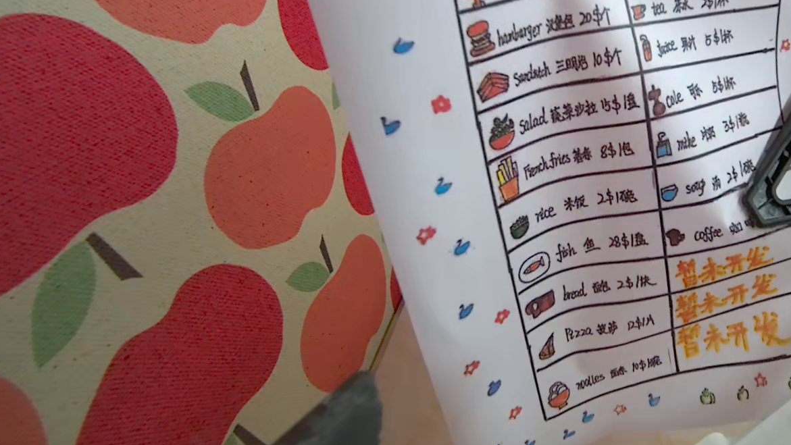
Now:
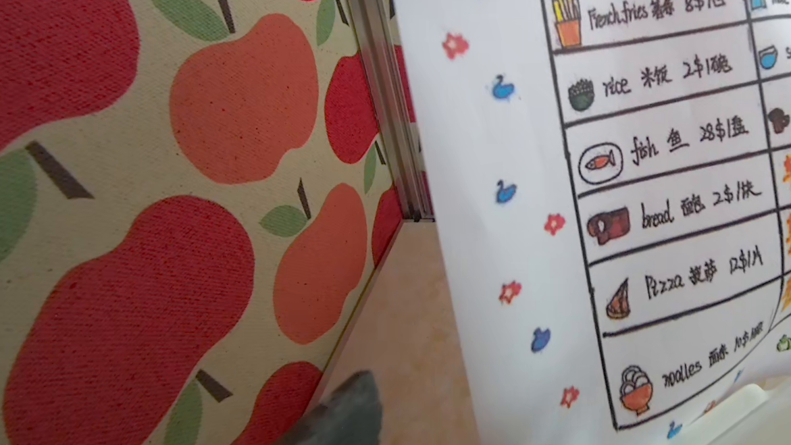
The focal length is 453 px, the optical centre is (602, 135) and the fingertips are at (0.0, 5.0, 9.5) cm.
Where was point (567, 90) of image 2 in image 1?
[509, 228]
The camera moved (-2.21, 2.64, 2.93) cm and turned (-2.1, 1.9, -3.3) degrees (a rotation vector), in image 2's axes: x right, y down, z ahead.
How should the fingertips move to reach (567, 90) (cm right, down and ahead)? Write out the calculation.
In image 1: (509, 228)
Lens distortion: small, but non-square pixels can throw off triangulation
Depth ≈ 12.9 cm
Right of the camera = (x - centre x) · depth / focal length = (567 - 602) · 12.9 / 453 = -1.0 cm
Down from the camera = (y - centre y) · depth / focal length = (90 - 135) · 12.9 / 453 = -1.3 cm
Offset = (right, down, depth) - fingertips = (-1.0, -1.3, 12.9) - (0.0, 5.0, 9.5) = (-1.0, -6.3, 3.4) cm
Would the fingertips close on that exact spot? no
